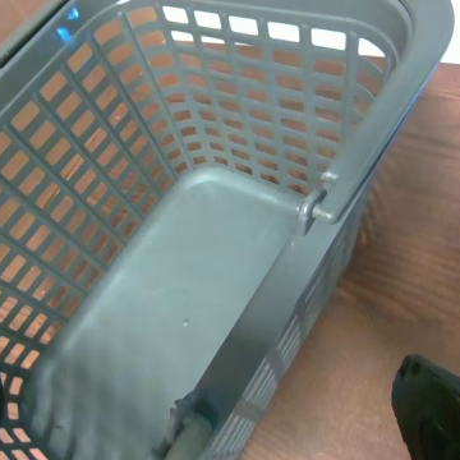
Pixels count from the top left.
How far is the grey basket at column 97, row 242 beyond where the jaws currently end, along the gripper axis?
approximately 342 mm
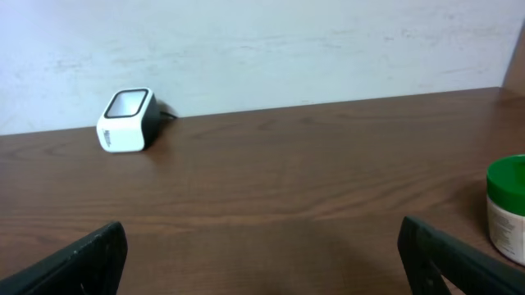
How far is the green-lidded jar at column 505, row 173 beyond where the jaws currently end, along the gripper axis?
approximately 140 mm
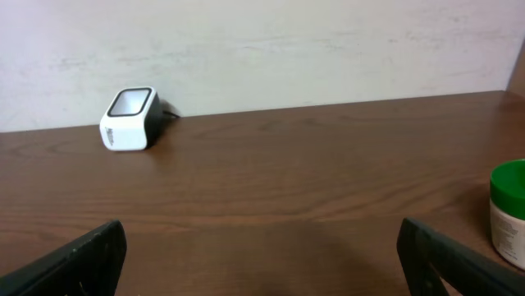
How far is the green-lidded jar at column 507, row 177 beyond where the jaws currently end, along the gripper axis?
approximately 138 mm
